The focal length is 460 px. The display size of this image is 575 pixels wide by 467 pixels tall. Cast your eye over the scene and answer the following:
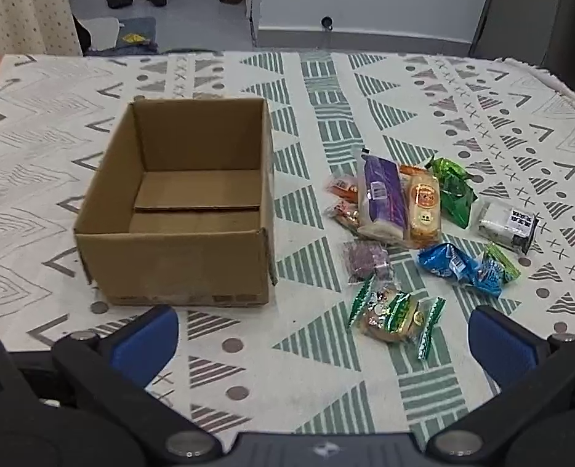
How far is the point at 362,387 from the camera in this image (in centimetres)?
36.1

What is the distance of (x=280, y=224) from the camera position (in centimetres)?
48.3

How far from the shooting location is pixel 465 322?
405mm

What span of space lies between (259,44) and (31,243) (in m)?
1.41

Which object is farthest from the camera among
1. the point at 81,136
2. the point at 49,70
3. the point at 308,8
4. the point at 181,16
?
the point at 181,16

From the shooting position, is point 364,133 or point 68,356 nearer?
point 68,356

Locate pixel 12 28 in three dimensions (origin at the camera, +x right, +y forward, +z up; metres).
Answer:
(-0.575, 0.747, 0.402)

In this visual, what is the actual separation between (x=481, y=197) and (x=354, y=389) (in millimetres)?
307

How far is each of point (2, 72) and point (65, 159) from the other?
0.29m

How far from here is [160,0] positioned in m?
1.80

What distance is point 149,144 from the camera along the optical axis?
49.6cm

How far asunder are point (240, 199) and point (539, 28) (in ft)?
4.43

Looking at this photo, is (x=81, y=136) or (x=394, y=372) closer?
(x=394, y=372)

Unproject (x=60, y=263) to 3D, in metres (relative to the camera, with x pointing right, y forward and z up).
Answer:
(-0.231, 0.424, -0.033)

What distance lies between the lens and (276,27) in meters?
1.60

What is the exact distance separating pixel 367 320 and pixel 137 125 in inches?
12.49

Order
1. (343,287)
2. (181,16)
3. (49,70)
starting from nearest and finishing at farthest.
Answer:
(343,287)
(49,70)
(181,16)

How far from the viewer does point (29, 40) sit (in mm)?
771

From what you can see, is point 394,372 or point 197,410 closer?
point 197,410

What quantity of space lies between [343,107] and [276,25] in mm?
1144

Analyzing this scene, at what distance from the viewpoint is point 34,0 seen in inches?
30.73

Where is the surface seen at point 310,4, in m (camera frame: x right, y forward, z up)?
(0.075, 1.542, 0.843)

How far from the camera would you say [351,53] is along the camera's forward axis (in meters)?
0.74
